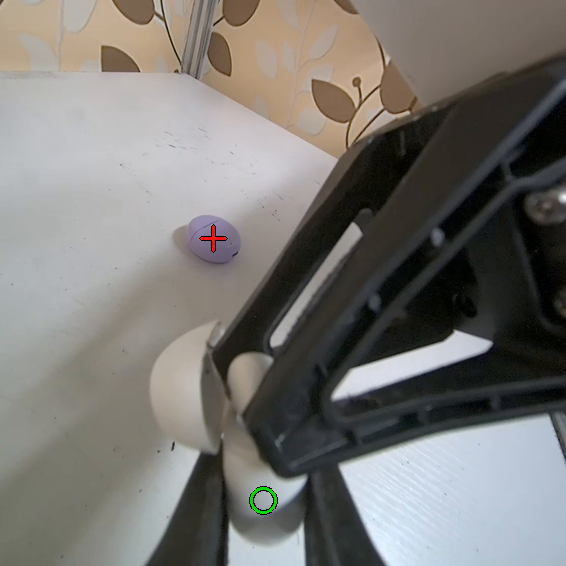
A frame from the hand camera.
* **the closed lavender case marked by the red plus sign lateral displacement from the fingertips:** Left 44 millimeters.
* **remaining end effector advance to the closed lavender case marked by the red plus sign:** 208 millimeters.
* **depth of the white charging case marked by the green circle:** 73 millimeters.
